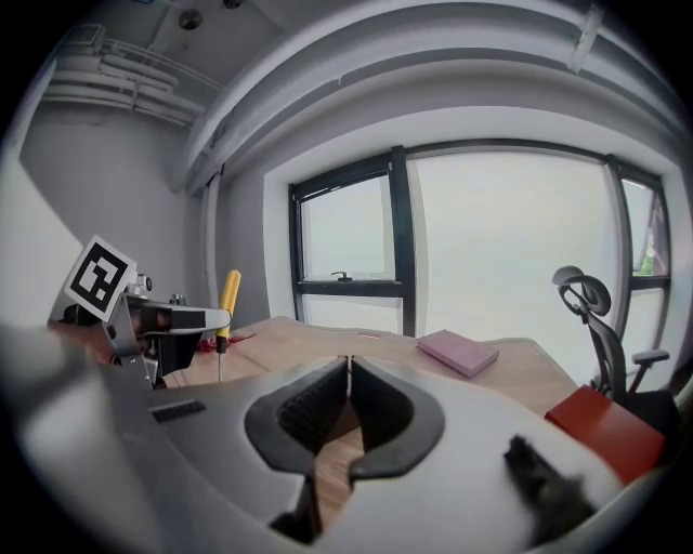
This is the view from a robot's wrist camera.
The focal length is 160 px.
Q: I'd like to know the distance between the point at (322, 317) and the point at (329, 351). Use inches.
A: 30.3 inches.
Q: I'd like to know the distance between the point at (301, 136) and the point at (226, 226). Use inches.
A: 44.6 inches.
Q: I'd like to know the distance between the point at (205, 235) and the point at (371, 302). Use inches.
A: 62.8 inches.
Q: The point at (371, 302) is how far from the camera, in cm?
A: 111.0 centimetres.
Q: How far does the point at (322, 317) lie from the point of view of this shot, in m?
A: 1.335 metres.
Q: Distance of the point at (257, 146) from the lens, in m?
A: 0.971 metres.
